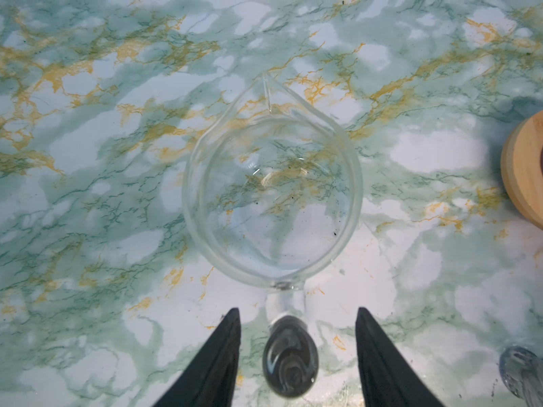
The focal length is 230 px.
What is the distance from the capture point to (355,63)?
21.0cm

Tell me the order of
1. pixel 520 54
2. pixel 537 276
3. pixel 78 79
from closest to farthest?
1. pixel 537 276
2. pixel 520 54
3. pixel 78 79

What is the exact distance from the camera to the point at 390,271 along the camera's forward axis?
0.602 feet

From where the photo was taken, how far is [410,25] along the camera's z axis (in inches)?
8.11

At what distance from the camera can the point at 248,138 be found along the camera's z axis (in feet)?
0.714

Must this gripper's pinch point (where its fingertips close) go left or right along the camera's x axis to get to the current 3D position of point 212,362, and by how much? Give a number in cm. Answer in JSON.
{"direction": "left", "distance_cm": 2.6}

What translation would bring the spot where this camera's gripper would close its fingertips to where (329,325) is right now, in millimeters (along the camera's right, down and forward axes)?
(38, 47, 90)

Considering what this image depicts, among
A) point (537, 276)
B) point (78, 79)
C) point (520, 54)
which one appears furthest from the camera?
point (78, 79)

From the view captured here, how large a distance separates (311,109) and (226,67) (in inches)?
3.82

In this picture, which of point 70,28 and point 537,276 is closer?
point 537,276

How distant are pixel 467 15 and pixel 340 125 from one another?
17.0 cm

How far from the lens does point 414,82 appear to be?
0.199 meters

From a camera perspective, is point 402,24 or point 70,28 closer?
point 402,24

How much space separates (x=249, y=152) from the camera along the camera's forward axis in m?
0.216

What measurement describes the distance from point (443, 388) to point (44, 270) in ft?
1.132

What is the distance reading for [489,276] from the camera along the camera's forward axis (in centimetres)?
17.1

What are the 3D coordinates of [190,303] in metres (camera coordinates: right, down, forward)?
(-0.067, 0.078, 0.207)

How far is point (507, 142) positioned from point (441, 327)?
15.0 centimetres

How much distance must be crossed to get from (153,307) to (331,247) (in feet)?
0.523

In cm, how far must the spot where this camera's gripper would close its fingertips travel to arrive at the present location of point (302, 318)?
10.5

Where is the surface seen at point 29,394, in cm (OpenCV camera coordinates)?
(-19.2, 14.3, 21.9)

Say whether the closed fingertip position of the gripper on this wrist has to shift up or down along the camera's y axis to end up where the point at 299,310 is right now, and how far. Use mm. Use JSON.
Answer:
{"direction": "down", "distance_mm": 37}

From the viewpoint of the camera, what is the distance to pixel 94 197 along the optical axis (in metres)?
0.234

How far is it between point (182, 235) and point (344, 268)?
0.476ft

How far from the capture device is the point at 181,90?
0.772 ft

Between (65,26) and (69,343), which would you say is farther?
(65,26)

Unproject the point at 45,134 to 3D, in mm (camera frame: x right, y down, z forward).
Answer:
(-224, -66, 251)
